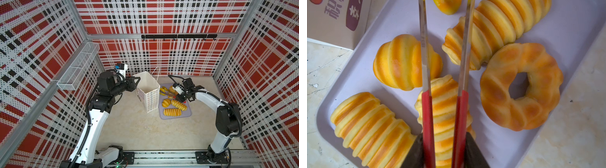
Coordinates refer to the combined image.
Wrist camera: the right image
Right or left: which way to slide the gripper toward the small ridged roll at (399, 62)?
left
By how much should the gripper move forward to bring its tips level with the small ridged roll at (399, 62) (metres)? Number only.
0.074
